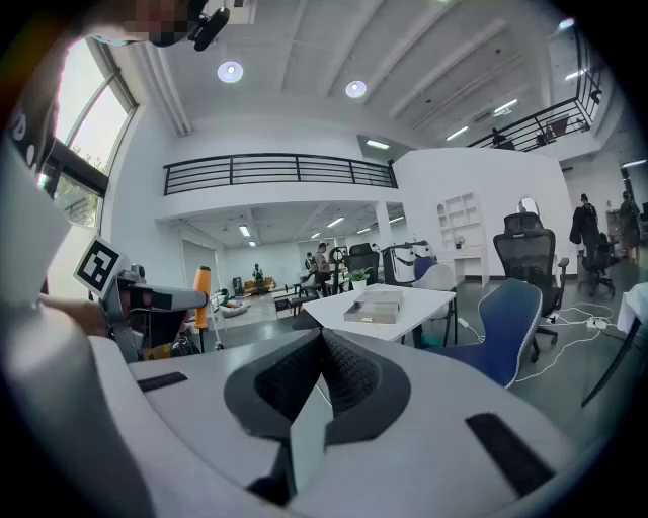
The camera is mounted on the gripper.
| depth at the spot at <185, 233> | 327 cm |
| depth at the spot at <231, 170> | 281 cm |
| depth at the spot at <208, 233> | 458 cm |
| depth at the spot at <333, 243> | 746 cm |
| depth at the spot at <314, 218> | 514 cm |
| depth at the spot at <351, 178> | 387 cm |
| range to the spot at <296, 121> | 339 cm |
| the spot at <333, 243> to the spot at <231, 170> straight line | 542 cm |
